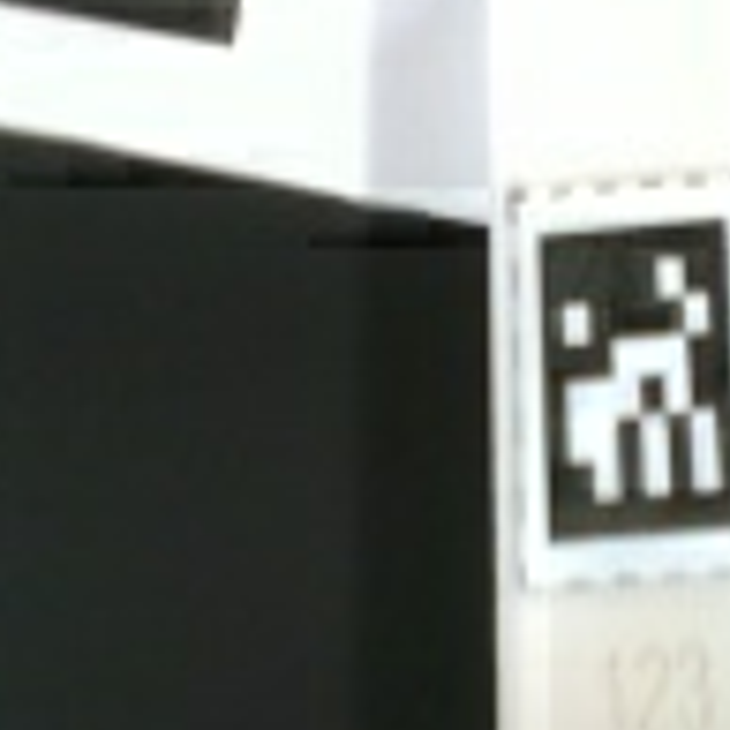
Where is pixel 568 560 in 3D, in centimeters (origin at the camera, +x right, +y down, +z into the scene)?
(2.0, 1.1, 11.4)

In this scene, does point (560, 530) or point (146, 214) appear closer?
point (560, 530)

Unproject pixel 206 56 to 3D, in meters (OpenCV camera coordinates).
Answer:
(-0.021, -0.024, 0.173)

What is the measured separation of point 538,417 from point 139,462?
6.2 cm

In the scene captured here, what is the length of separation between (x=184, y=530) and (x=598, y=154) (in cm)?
6.2

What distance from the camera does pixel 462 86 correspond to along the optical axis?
0.166 meters

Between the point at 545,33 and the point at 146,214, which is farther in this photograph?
the point at 146,214

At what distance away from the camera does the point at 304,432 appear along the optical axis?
157 millimetres

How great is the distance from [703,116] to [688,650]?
0.112 feet

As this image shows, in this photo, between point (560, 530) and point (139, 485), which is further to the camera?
point (139, 485)

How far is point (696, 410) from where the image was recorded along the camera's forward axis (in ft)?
0.380

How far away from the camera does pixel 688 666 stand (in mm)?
109

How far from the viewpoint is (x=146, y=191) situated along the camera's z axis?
16.9cm

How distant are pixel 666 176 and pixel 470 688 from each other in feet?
0.145

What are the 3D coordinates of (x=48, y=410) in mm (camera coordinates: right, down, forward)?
(-40, 4, 163)

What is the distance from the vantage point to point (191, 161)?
0.169m

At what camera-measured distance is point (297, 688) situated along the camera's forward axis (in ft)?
0.486

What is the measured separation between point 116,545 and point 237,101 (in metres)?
0.038

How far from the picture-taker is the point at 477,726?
143mm

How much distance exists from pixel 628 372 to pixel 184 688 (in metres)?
0.062

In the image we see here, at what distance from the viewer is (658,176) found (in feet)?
0.404
